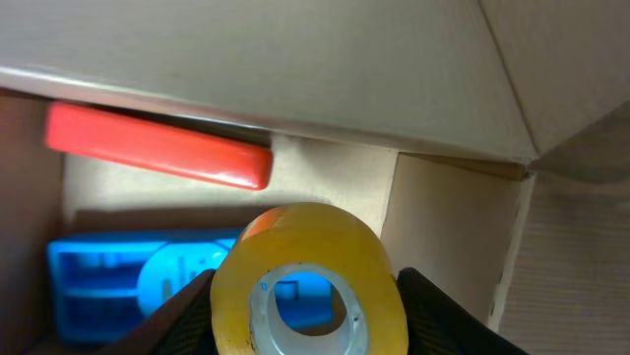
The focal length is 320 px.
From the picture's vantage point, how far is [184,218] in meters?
0.18

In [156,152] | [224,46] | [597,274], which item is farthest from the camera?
[597,274]

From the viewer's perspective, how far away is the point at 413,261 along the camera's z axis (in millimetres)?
147

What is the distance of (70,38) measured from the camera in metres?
0.08

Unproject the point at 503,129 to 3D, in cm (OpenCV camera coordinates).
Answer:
(5.6, -1.3, 9.2)

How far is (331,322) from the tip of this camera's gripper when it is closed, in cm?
9.3

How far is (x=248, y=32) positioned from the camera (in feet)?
0.32

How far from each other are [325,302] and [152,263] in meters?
0.10

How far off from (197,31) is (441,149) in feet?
0.26

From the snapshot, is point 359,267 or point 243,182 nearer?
point 359,267

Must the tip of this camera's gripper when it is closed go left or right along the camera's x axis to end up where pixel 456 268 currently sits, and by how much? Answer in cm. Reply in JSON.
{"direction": "right", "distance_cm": 5.2}

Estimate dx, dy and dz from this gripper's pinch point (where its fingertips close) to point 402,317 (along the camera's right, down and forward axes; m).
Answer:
(0.021, -0.003, -0.023)

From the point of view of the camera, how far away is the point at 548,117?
0.09 metres

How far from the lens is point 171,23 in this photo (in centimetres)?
9.3

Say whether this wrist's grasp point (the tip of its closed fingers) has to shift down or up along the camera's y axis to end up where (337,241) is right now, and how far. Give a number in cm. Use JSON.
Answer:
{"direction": "up", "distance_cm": 2.0}

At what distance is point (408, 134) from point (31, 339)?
0.705 feet

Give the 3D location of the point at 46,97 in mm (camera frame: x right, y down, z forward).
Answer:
(-126, -37, 150)

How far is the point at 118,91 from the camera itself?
0.258 ft

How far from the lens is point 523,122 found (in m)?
0.10

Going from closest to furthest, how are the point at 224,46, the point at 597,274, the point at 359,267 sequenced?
the point at 359,267 → the point at 224,46 → the point at 597,274

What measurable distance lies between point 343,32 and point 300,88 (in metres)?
0.03

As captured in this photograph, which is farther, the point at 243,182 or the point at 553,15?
the point at 243,182

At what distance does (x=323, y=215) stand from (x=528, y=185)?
0.06m

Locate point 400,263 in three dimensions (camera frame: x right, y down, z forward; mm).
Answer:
(44, 44, 161)

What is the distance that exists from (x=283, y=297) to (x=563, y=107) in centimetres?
15.5

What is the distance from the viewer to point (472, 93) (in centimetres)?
9.9

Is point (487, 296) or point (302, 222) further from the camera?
point (487, 296)
